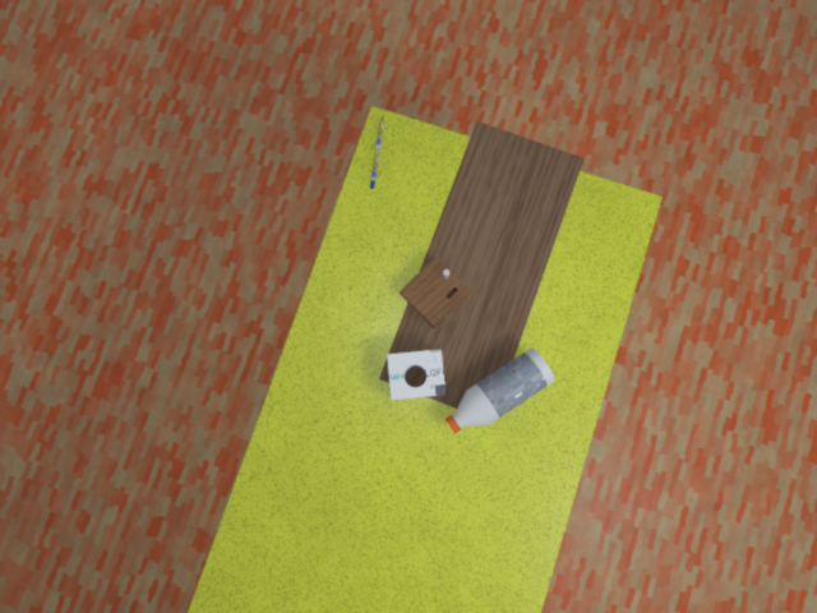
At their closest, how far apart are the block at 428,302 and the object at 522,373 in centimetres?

12.0

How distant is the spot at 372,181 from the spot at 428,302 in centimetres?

24.5

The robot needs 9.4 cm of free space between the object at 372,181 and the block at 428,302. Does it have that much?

yes

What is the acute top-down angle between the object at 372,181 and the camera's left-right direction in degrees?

82

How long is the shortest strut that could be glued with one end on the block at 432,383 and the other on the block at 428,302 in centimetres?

4.1

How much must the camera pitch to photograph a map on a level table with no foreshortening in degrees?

8

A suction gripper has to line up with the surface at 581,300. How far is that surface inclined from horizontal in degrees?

0

